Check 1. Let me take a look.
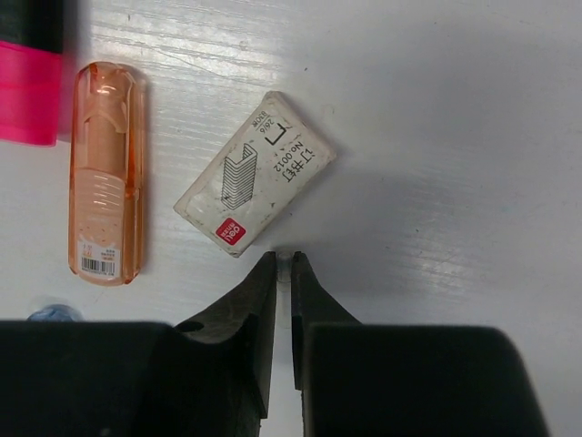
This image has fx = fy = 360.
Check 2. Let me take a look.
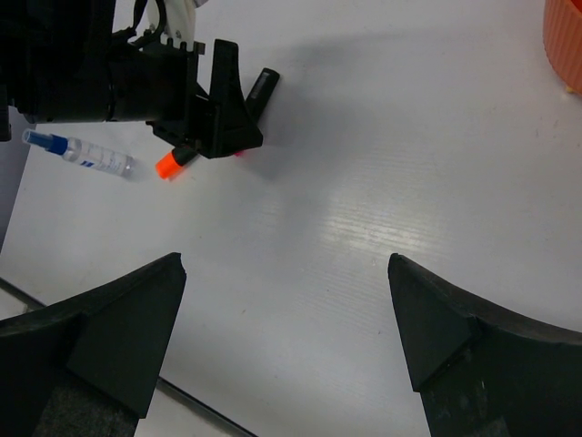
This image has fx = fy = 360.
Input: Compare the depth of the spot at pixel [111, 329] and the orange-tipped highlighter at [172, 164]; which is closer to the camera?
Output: The spot at pixel [111, 329]
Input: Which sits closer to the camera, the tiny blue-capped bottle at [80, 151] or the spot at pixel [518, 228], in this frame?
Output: The spot at pixel [518, 228]
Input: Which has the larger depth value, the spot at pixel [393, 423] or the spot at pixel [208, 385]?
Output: The spot at pixel [208, 385]
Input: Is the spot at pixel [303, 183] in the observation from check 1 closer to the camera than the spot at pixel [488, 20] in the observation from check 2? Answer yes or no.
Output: Yes
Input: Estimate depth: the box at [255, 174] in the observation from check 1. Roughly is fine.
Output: 12 centimetres
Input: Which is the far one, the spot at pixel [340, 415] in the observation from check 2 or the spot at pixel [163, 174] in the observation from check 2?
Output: The spot at pixel [163, 174] in the observation from check 2
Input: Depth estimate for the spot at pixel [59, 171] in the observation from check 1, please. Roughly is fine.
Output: 14 centimetres
